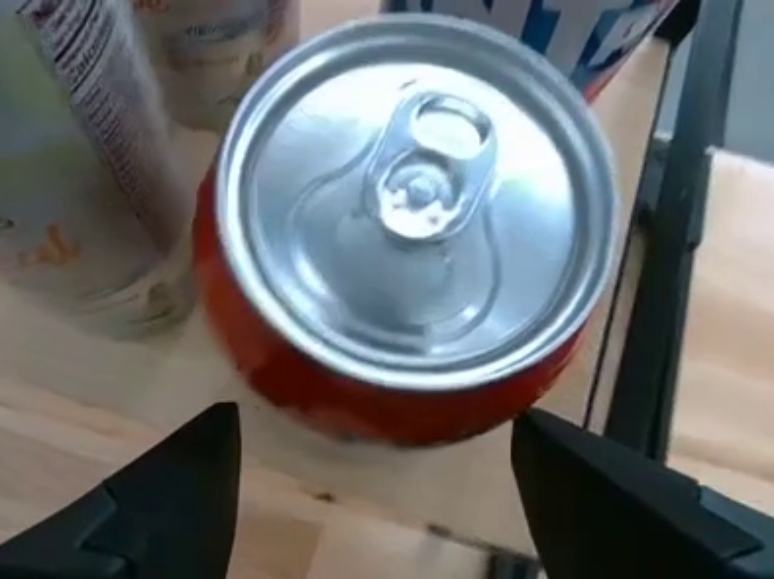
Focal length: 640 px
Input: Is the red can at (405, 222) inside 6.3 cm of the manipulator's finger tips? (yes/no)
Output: Yes
